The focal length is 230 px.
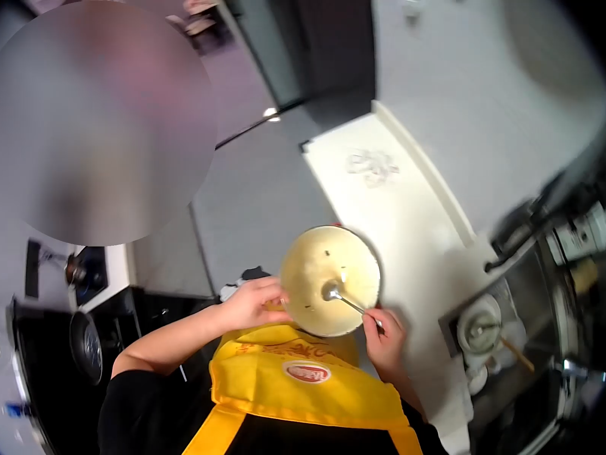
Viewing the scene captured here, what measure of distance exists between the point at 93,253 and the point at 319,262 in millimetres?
1060

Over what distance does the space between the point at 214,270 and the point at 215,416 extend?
58.72 inches

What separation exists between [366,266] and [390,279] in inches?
3.62

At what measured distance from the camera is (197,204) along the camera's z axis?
1639mm

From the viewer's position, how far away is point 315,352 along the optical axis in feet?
1.154

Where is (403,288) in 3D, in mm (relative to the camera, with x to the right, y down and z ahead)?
(232, 138, 489)

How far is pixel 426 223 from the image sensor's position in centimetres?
50.3

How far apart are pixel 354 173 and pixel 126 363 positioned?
0.643 metres

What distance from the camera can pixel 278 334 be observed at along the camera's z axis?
15.08 inches

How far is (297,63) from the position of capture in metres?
1.260

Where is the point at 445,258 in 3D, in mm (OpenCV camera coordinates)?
(347, 72, 486)

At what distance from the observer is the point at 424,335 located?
17.16 inches

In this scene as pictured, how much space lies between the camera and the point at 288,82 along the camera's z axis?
5.029ft

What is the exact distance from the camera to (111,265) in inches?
31.22

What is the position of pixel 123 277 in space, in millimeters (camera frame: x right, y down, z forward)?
(-756, 208, 757)

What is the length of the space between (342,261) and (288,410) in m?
0.350

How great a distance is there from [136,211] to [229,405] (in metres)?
1.139

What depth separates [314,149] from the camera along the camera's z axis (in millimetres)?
633
